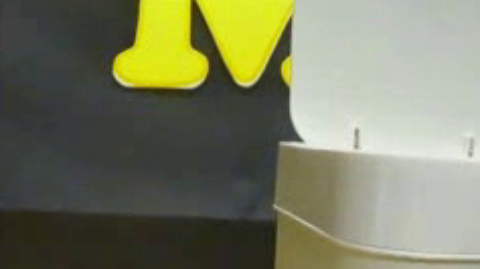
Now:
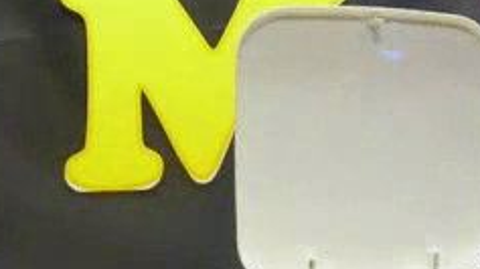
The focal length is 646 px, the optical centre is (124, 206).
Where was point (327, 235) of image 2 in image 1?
[370, 111]
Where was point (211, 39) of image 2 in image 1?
out of view
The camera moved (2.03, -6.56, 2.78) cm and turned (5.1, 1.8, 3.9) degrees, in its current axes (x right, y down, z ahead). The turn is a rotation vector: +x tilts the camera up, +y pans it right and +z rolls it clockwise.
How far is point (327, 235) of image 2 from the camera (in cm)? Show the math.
Match in image 1: (370, 111)
Lens distortion: too large to triangulate
Estimated depth ≈ 37.9 cm
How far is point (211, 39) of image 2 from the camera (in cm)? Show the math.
Match in image 1: out of view, so can't triangulate
Estimated depth ≈ 71.6 cm
